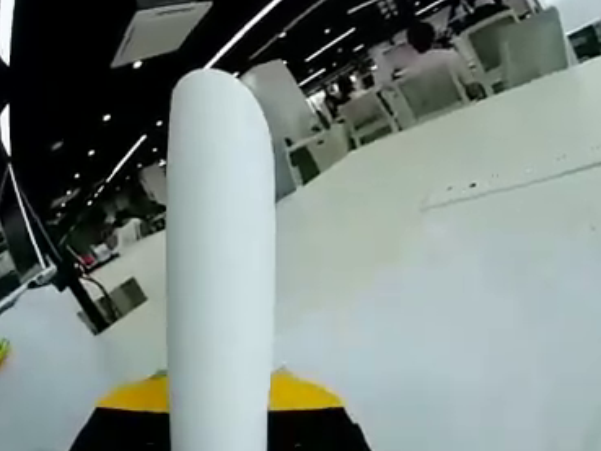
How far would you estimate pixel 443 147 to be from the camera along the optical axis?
0.56m

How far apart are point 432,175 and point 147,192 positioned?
205.10 inches

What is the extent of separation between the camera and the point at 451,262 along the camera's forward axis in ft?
0.79

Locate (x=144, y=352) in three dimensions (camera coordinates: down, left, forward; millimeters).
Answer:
(145, 168, 335)

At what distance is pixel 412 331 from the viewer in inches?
7.70

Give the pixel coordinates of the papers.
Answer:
[219, 284]

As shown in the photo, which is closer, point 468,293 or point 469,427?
point 469,427

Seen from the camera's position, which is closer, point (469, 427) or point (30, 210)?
point (469, 427)

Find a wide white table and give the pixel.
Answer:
(512, 316)

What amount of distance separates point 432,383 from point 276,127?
6944mm

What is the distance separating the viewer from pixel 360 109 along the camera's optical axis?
336.8 centimetres

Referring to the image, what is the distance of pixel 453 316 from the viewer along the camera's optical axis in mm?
187

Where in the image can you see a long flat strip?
[544, 170]

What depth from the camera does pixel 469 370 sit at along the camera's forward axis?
5.61 inches

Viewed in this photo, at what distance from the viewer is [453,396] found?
0.13 metres

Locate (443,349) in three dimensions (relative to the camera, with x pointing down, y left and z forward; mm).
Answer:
(65, -81, 167)

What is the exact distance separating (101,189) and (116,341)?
511.9cm

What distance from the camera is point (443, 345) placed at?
169 mm

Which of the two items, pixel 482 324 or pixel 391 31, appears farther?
pixel 391 31

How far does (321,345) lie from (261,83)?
280.17 inches
